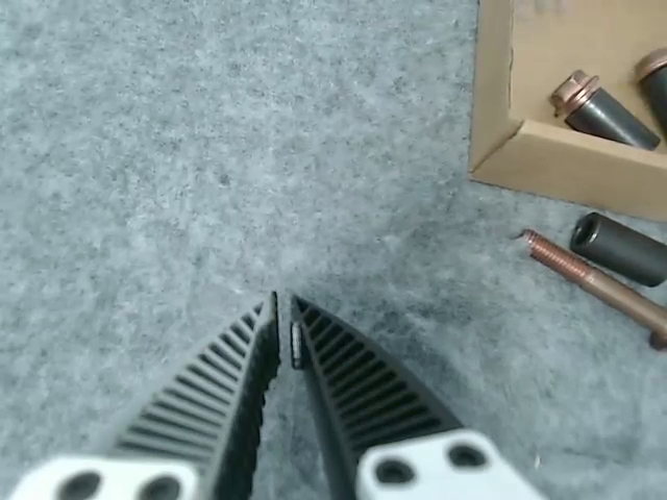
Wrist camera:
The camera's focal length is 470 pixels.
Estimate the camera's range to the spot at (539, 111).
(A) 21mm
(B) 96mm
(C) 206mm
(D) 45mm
(C)
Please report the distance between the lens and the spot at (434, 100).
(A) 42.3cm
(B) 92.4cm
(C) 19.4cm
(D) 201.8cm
(C)
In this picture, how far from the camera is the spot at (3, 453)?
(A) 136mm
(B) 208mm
(A)
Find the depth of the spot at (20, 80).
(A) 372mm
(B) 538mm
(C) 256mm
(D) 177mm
(D)
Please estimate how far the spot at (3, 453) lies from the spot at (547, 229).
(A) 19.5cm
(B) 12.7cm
(A)
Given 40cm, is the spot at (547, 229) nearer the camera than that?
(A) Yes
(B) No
(A)
